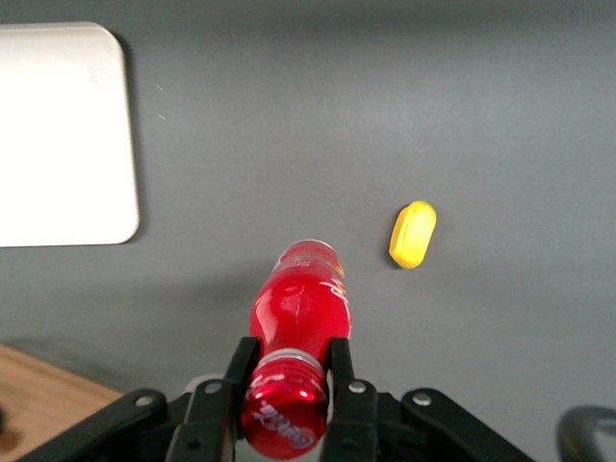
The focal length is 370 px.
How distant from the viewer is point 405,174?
1.559 ft

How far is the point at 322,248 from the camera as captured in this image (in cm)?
23.6

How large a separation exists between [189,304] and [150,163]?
193 mm

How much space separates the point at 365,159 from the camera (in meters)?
0.472

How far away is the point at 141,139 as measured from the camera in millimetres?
468

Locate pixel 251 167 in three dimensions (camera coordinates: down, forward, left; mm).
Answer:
(-81, 474, 77)

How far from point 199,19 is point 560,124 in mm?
469

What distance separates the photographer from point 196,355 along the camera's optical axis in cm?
51.0

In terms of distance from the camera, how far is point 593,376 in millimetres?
516

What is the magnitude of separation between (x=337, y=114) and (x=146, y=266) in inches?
12.55

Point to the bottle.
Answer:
[300, 303]

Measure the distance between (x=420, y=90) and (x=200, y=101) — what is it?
10.79 inches

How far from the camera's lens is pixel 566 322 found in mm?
505

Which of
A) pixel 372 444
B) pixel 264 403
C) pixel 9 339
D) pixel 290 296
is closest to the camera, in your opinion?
pixel 372 444

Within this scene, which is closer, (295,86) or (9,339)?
(295,86)

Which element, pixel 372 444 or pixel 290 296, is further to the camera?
pixel 290 296

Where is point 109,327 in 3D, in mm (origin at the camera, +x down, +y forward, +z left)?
(132, 505, 278)

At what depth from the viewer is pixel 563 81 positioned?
1.506 ft
